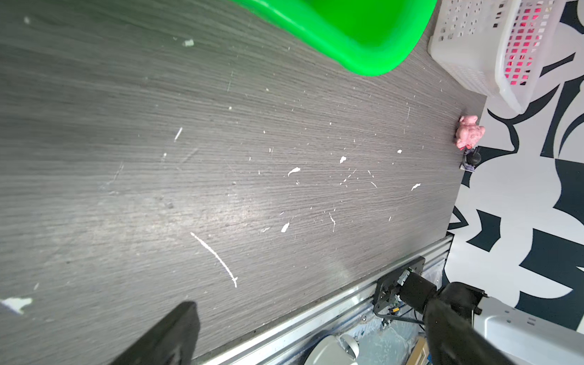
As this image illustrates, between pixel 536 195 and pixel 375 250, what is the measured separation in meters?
0.49

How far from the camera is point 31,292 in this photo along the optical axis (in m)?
0.15

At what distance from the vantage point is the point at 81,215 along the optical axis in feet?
0.50

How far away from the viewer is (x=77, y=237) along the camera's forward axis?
0.508 ft

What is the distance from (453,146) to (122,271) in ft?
1.97

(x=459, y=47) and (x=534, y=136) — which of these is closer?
(x=459, y=47)

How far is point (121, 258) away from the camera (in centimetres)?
17.3

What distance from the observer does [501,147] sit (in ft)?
1.96

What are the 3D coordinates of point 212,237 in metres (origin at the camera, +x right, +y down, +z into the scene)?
(-0.069, 0.045, 0.210)

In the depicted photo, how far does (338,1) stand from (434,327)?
20.8cm

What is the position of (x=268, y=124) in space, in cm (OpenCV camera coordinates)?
(-2.0, -4.9, 21.4)

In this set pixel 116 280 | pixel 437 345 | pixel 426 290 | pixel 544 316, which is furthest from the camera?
pixel 544 316

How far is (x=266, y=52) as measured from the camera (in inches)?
7.68

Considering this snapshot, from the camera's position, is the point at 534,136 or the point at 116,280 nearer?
the point at 116,280

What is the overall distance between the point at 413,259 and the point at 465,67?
1.277 feet

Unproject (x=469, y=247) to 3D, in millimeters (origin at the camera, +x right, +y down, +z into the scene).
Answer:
(522, 178, 661)

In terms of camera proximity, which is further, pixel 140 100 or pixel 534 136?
pixel 534 136

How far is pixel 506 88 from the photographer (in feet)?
0.95

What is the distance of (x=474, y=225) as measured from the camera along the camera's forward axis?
2.130ft

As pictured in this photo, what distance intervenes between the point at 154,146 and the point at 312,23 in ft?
0.42

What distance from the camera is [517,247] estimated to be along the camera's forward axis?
0.58 metres

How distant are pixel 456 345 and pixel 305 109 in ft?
0.67

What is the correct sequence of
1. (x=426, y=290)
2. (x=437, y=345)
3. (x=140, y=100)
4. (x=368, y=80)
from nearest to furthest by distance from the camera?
1. (x=437, y=345)
2. (x=140, y=100)
3. (x=368, y=80)
4. (x=426, y=290)
